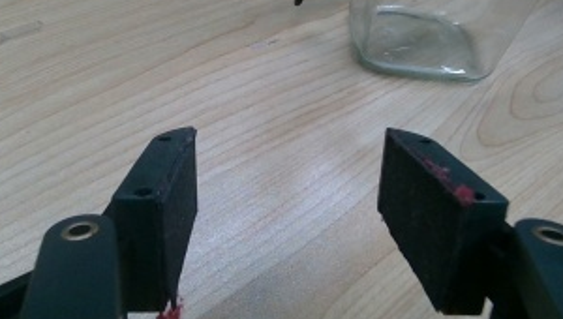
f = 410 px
depth from camera for point [365, 160]
Give it in mm.
Around 170 mm.

How much distance separates the camera from point [333, 218], in mm?
Around 151 mm.

Say the depth of point [214, 79]. Give it in mm.
Around 191 mm.

From this vantage point, how far off is point [278, 265], in mm?
Around 137 mm.

How far from point [278, 265] is point [515, 124], in mm?
Around 134 mm.

